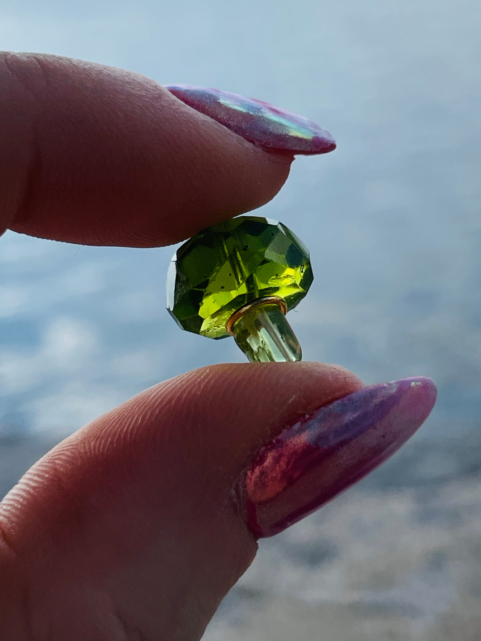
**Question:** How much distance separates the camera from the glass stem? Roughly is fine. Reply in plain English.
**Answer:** Maybe 8cm.

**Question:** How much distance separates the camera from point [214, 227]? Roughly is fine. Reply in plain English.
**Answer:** Maybe 8cm.

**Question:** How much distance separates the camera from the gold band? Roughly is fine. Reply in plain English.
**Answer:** Maybe 8cm.

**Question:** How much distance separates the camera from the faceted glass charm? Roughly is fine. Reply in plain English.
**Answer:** Maybe 8cm.

